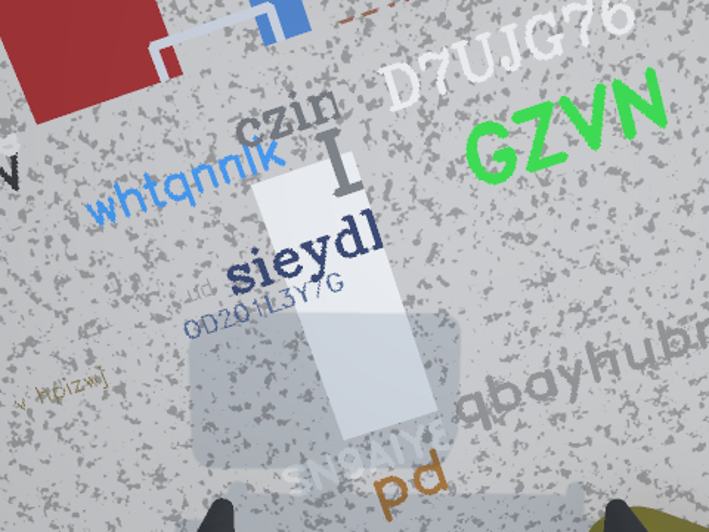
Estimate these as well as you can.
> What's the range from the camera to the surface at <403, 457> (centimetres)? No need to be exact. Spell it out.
Fourteen centimetres
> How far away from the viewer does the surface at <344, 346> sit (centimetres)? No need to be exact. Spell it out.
Fourteen centimetres
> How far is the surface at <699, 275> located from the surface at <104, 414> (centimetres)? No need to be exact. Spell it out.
Eighteen centimetres
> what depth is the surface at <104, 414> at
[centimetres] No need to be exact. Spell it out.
Fifteen centimetres
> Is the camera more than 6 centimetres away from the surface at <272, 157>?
Yep
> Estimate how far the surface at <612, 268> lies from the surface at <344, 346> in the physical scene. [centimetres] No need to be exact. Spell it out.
Eight centimetres
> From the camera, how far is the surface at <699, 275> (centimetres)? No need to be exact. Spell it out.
Thirteen centimetres
